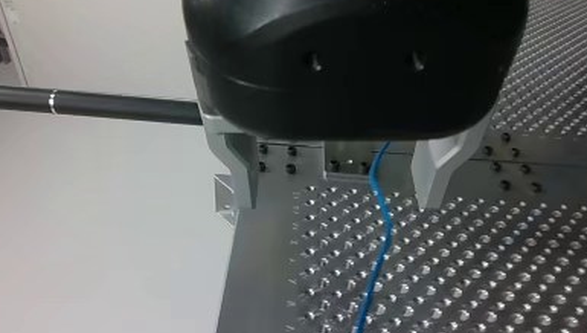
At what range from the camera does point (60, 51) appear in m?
1.563

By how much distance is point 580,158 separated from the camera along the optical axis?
506 mm

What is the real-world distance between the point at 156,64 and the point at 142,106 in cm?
107.1

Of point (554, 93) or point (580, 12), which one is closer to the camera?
point (554, 93)

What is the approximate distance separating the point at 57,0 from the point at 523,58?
135.8 centimetres

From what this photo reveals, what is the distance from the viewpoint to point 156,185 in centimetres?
45.6

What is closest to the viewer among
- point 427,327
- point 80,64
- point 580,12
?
point 427,327

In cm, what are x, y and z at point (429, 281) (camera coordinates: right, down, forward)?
(10.4, 8.8, 35.3)

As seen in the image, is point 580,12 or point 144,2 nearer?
point 580,12

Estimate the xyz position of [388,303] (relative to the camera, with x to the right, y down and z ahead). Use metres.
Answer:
(0.069, 0.100, 0.335)

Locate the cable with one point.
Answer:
[388,228]

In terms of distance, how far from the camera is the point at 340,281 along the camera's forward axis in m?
0.348

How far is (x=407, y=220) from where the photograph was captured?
406 millimetres

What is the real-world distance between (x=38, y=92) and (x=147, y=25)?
3.210 ft

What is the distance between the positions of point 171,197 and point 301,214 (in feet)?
0.422

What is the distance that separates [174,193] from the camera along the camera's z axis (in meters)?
0.449

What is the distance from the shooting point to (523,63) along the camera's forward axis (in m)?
0.702

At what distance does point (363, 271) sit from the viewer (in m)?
0.358
